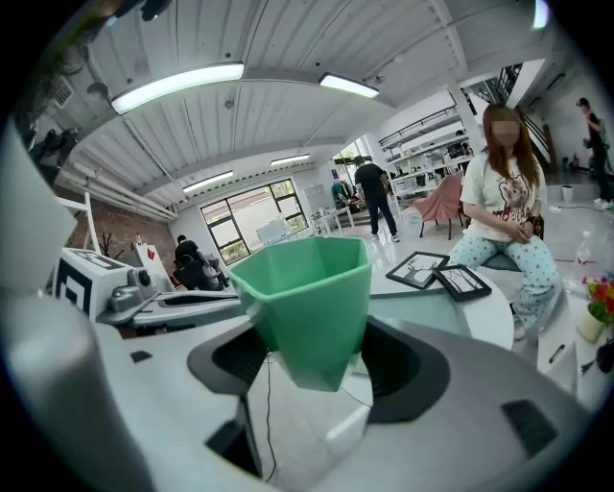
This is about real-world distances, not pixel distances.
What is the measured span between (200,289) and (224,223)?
305.5cm

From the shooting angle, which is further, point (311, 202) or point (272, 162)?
point (311, 202)

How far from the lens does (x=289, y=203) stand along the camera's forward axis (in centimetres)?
519.6

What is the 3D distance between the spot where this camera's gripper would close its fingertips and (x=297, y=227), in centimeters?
535.6

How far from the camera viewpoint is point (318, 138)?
135.76 inches

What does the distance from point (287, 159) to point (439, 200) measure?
130.60 inches

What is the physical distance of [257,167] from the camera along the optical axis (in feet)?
12.666

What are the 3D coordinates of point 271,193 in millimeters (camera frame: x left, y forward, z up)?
(1427, 4920, 1827)

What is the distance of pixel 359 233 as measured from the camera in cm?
360.8

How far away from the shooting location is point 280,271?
98mm

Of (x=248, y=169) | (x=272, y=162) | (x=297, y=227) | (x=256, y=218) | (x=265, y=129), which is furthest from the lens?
(x=297, y=227)

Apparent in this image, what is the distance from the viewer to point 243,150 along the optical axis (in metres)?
2.668

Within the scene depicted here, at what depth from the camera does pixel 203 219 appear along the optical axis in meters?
3.942

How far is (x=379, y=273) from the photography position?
0.526m

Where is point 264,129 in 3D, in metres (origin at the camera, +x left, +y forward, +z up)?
(0.909, 2.315, 2.250)

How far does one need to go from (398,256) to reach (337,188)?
13.506 ft

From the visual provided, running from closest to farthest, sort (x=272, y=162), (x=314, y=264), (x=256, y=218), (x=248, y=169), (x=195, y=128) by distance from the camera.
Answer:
1. (x=314, y=264)
2. (x=195, y=128)
3. (x=272, y=162)
4. (x=248, y=169)
5. (x=256, y=218)

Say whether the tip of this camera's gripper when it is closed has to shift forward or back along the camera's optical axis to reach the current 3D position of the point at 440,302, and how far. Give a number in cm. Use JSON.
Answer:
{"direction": "forward", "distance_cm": 17.2}

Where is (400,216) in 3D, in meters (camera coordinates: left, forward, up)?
(-2.110, 3.071, 0.661)

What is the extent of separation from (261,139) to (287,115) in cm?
79.4

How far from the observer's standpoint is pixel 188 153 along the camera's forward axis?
188.2 cm

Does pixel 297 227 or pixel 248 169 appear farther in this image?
pixel 297 227

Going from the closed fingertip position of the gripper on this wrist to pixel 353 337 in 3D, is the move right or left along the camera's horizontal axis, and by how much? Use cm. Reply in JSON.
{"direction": "right", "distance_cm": 2.8}

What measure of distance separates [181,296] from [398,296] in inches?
18.54

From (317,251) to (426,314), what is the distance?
35.8 centimetres

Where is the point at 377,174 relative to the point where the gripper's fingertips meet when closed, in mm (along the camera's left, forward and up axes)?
(-1125, 2066, 1235)

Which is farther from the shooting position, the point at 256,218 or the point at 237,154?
the point at 256,218
